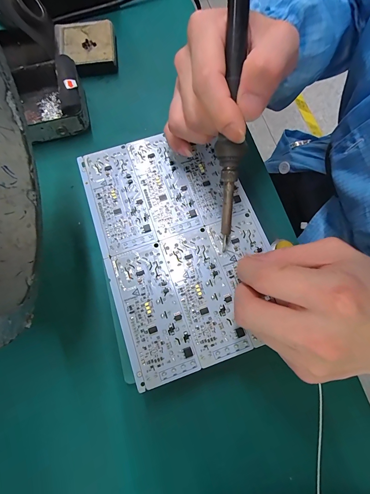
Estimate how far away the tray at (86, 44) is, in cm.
30.4
